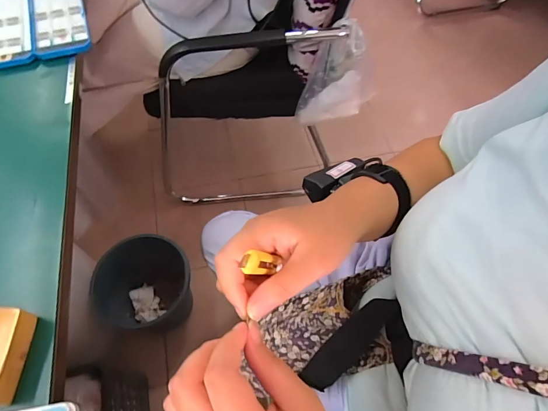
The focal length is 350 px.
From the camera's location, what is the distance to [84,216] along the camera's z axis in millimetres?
1100

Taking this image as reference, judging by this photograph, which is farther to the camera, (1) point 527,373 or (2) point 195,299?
(2) point 195,299

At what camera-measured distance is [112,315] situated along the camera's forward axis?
91.5 cm

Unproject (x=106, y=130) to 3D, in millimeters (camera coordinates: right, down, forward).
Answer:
(-621, -278, 1270)

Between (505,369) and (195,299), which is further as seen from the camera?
(195,299)

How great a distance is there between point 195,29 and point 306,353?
0.648m

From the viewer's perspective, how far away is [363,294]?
0.403 meters

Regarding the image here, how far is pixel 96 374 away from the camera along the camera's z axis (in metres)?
0.695

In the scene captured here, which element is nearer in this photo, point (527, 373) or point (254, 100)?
point (527, 373)

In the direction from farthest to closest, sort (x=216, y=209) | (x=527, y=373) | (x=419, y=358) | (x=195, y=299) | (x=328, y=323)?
(x=216, y=209) > (x=195, y=299) > (x=328, y=323) > (x=419, y=358) > (x=527, y=373)

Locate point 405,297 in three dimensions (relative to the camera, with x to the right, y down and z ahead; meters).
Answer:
(0.109, 0.076, 0.288)

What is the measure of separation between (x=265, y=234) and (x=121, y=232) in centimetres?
108.2

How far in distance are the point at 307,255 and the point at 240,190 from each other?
980mm

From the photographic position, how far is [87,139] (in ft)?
3.501

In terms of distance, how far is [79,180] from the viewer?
42.09 inches

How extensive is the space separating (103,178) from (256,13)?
0.738m

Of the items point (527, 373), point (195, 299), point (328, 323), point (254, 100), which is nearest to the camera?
point (527, 373)

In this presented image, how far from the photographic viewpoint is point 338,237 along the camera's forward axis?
25.9 cm

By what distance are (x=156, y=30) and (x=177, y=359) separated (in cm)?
85.7

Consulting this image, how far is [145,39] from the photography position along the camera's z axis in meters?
0.772

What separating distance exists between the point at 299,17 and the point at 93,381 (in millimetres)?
874

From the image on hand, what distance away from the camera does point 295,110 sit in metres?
0.904

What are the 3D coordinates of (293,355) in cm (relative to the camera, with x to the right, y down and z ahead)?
(2.1, 16.6, 38.6)
